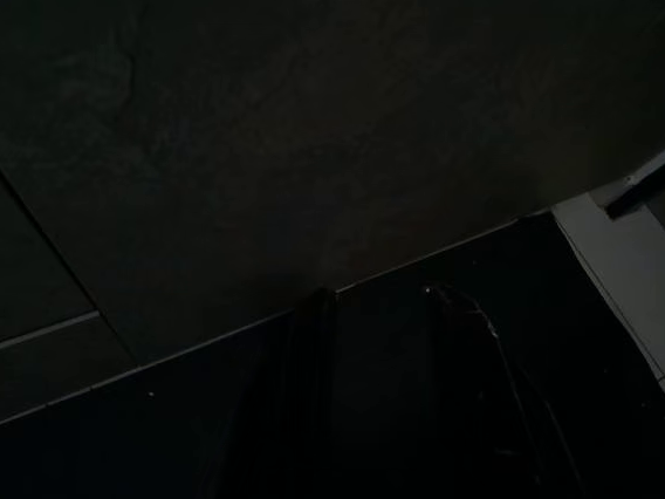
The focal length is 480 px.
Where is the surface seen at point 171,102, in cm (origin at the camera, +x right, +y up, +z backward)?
(-8.6, 7.9, -25.5)

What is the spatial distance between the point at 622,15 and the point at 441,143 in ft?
0.561

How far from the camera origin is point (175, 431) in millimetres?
700

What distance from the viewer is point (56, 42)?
0.654 feet

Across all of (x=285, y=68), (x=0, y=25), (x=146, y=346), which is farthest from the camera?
(x=146, y=346)

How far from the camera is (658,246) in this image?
104.8cm

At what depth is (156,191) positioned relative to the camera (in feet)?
1.045

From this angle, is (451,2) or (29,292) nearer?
(451,2)

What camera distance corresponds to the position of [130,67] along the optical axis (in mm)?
225

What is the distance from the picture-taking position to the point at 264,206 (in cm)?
39.8

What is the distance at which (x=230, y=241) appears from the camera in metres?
0.429

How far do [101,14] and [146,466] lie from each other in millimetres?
649

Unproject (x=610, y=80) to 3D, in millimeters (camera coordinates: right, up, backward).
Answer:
(283, 172, -472)

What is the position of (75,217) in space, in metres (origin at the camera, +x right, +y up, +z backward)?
(-0.165, 0.021, -0.308)

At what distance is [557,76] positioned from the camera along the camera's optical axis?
41.5 cm

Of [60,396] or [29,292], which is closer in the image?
[29,292]

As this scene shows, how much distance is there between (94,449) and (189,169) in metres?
0.545

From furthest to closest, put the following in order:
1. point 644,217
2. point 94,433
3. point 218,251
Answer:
point 644,217, point 94,433, point 218,251

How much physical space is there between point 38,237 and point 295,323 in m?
0.289

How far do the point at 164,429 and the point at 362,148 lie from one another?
1.773 feet

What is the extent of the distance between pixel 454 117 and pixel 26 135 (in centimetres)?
30.9

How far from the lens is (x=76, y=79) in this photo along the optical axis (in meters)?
0.218
